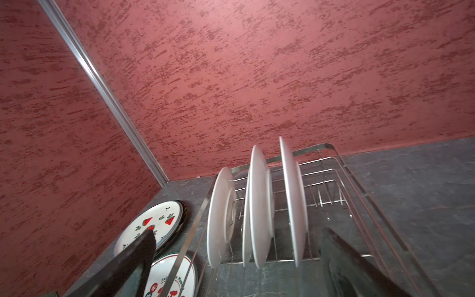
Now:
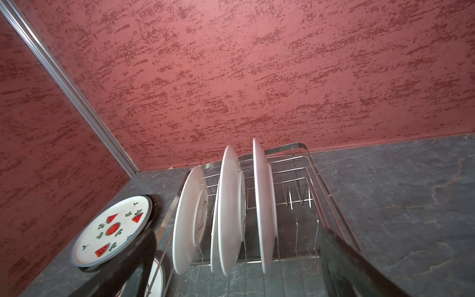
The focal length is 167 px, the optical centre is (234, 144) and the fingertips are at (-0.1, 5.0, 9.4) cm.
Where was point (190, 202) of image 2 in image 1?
[221, 199]
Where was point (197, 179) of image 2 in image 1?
[226, 179]
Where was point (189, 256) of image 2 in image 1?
[220, 253]
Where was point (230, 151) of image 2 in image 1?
[258, 149]
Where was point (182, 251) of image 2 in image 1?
[215, 246]
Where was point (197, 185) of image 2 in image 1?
[226, 185]
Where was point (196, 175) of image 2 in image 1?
[225, 175]
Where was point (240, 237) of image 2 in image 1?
[271, 234]
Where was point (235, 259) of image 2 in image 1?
[265, 257]
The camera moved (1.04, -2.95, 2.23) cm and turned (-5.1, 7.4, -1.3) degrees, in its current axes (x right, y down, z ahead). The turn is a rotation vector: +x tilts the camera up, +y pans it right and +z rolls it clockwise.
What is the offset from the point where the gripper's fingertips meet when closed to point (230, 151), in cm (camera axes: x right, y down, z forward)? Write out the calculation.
Same point in image 1: (258, 149)
Lens distortion: small
With the camera's turn undone = (258, 149) rotated by (5.1, -7.4, 1.3) degrees = (236, 134)
Disparity in y = 134 - 151 = -17 px
Pixels from centre = 134 - 144 = -10 px
Depth = (focal length · move down - pixels from centre · move ahead) / disparity = (167 · (-2.95) - (-10) · 2.23) / (-17) = (-492.65 - (-22.3)) / (-17) = -470.35 / (-17) = 27.7 cm
Right of the camera = (x - centre x) · depth / focal length = (230 - 234) · 27.7 / 167 = -0.7 cm
Down from the camera = (y - centre y) · depth / focal length = (151 - 144) · 27.7 / 167 = 1.2 cm
Offset = (right, down, depth) - fingertips = (-0.7, 1.2, 27.7) - (-0.1, 5.0, 9.4) = (-0.6, -3.8, 18.3) cm
If I closed now, would that point be between the fingertips? no
